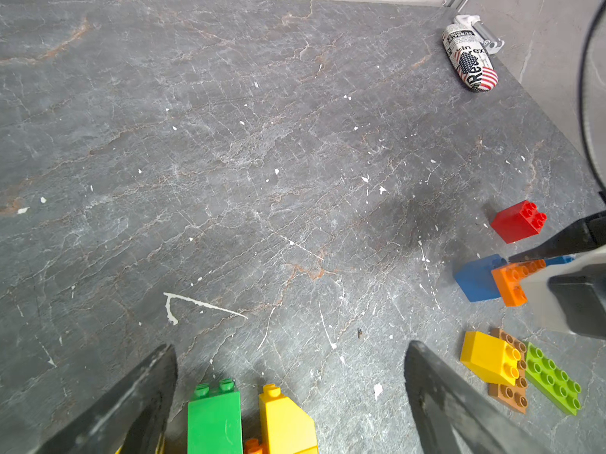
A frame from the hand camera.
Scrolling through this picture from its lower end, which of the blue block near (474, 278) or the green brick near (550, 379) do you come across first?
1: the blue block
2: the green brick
2
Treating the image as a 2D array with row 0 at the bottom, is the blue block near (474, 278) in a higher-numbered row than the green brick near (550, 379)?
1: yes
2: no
1
